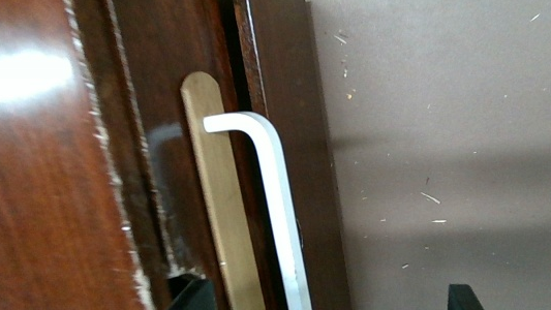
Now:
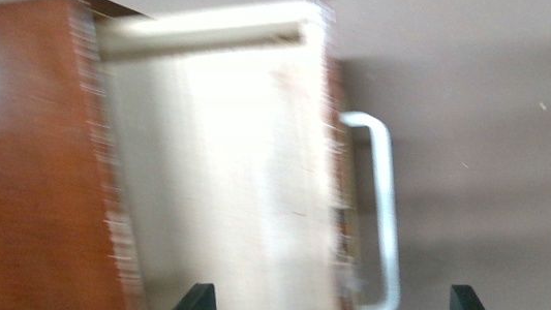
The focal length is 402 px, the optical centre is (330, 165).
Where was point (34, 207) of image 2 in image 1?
[0, 249]
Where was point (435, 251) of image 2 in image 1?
out of view
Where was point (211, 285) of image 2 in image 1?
on the gripper
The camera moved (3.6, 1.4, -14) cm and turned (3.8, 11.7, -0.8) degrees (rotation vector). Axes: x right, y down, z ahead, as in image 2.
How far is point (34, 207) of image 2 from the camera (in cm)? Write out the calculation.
In image 1: (0, 249)
Lens distortion: small
Corrected for the turn = (0, 249) rotated by (-3.8, -11.7, 0.8) degrees = (-179, 294)
Disparity in x = -179 - 34 = -213 px
Pixels from centre = -179 - 330 = -509 px
Depth = (focal length · move right - pixels from centre · move ahead) / disparity = (402 · 3.6 - (-509) · (-14)) / (-213) = (1447.2 - 7126) / (-213) = -5678.8 / (-213) = 26.7 cm
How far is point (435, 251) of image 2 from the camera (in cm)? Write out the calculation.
In image 1: out of view, so can't triangulate
Estimated depth ≈ 46.5 cm
